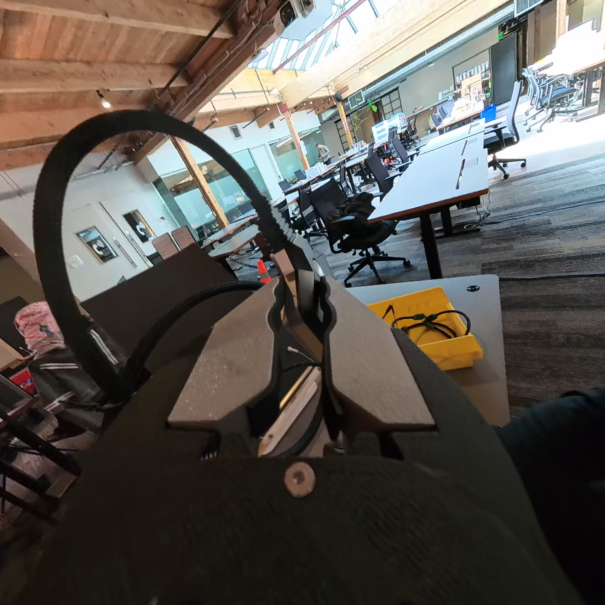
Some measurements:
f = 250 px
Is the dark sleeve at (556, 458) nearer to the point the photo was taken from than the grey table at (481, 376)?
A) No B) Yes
B) Yes
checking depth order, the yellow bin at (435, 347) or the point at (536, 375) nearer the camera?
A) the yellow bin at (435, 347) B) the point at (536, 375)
A) the yellow bin at (435, 347)
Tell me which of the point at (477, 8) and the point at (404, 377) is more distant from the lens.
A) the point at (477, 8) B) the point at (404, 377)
A) the point at (477, 8)
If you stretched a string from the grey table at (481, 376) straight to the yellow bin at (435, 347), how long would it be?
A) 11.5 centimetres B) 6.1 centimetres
A) 11.5 centimetres
